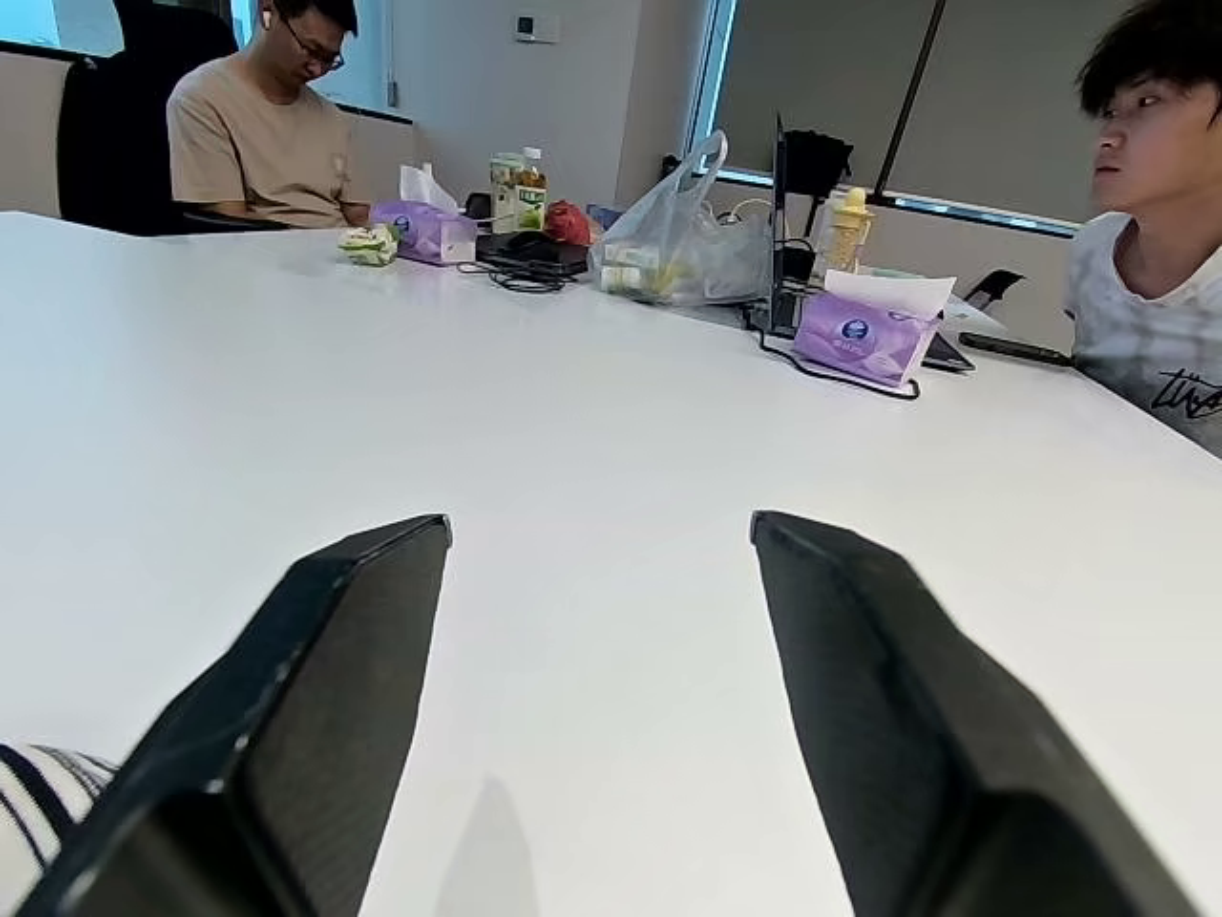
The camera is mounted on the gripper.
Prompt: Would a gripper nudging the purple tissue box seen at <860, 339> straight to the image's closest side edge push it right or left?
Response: right

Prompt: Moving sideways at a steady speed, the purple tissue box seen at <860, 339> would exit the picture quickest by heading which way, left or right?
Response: right

